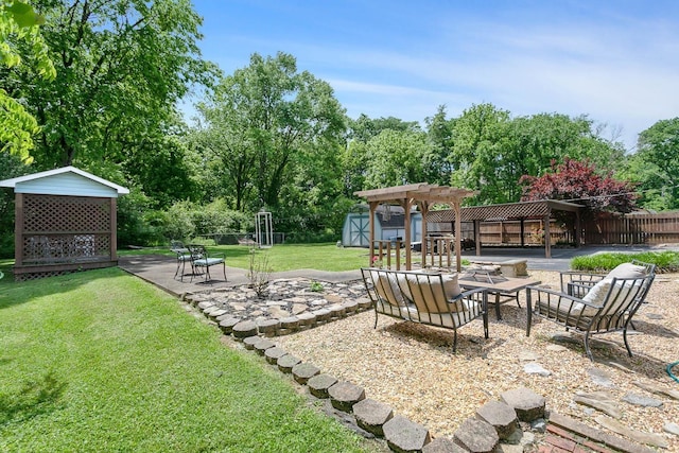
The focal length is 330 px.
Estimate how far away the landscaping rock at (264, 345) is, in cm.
344.3
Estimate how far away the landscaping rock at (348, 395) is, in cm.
240.8
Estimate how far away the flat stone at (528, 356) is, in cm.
325.2
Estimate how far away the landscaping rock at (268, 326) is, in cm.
391.6
